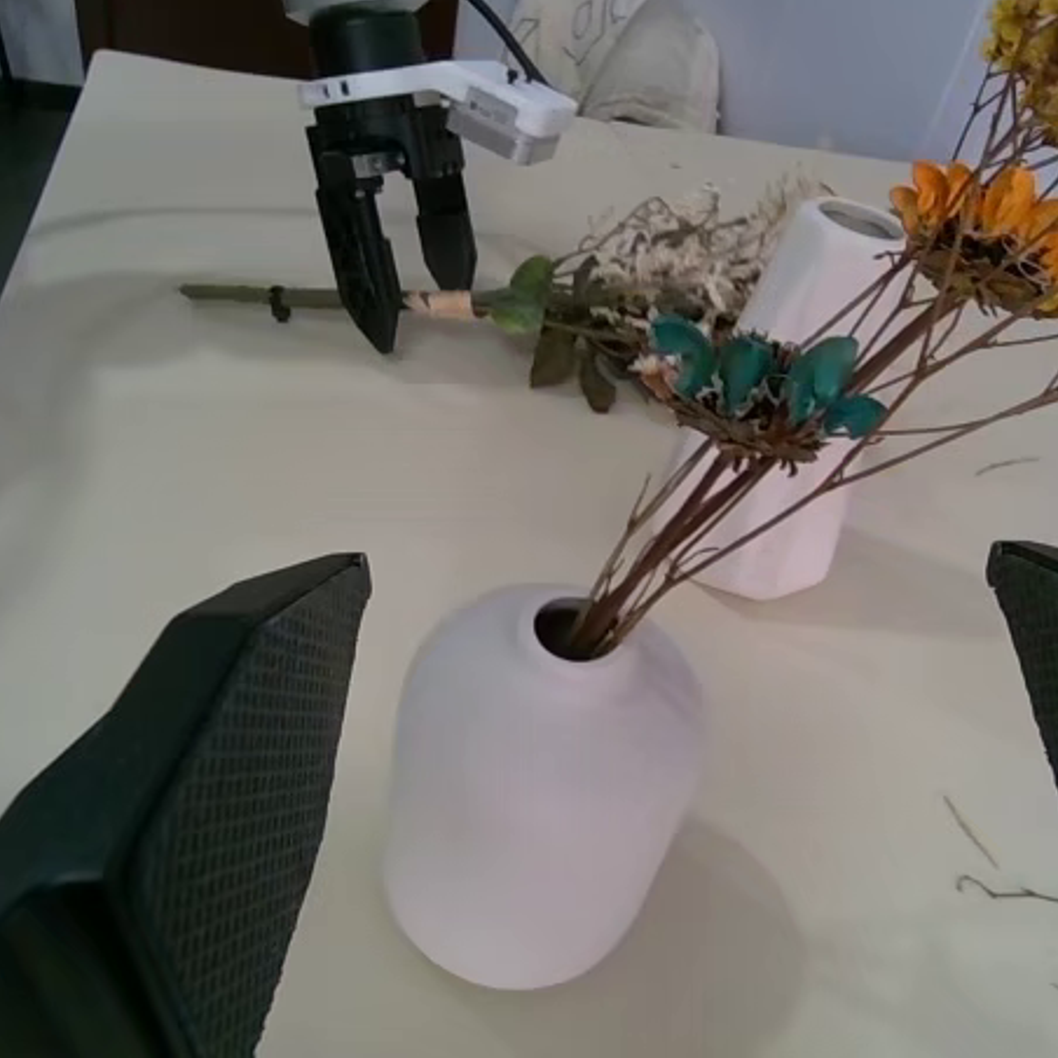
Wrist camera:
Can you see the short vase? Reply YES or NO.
YES
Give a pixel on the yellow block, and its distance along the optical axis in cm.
not found
